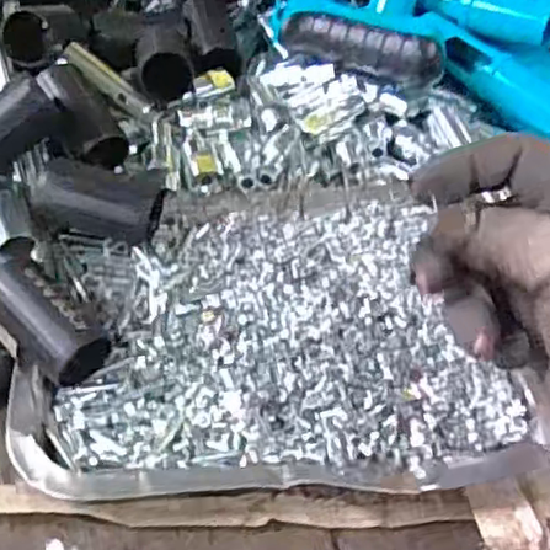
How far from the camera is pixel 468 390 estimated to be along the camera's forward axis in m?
0.41

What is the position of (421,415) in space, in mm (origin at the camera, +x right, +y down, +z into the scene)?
(68, 66, 395)

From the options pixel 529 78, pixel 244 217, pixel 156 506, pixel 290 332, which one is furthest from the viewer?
pixel 529 78

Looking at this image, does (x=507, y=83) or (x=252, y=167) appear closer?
(x=252, y=167)

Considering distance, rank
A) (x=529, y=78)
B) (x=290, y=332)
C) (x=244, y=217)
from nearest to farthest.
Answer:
(x=290, y=332)
(x=244, y=217)
(x=529, y=78)

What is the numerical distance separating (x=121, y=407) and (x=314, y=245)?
138mm

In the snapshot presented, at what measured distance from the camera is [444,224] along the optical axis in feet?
1.08

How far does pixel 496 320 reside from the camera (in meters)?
0.32

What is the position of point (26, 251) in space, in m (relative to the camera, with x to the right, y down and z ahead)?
(-0.128, -0.012, 0.423)

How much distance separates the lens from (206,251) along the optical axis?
453 mm

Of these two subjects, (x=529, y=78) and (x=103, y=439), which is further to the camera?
(x=529, y=78)

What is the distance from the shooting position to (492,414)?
0.40 meters

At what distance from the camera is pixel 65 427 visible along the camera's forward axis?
378 mm

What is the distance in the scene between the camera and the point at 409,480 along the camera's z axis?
0.38 metres

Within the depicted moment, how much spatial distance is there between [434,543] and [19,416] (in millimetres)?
196

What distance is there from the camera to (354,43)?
0.54 meters

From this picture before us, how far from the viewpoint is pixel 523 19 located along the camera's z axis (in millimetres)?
563

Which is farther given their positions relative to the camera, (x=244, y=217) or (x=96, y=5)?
(x=96, y=5)

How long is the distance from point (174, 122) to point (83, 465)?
0.23m

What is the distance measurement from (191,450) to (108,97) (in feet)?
0.74

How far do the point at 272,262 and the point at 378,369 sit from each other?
0.09 metres

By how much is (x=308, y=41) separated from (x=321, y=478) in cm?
29.9

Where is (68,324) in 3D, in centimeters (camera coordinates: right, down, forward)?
(-9.4, 2.2, 37.4)
